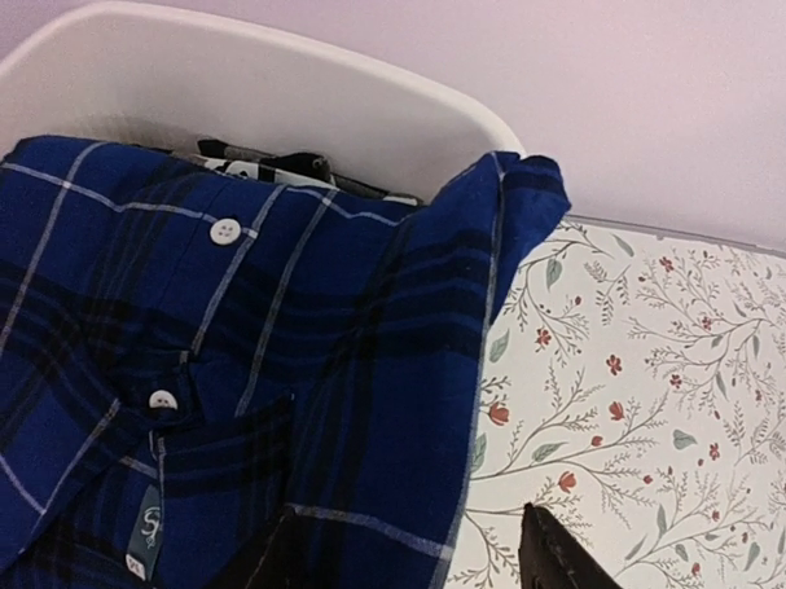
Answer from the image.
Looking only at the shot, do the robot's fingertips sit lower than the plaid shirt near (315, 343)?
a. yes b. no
a.
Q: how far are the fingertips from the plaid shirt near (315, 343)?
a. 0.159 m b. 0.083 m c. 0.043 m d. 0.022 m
b.
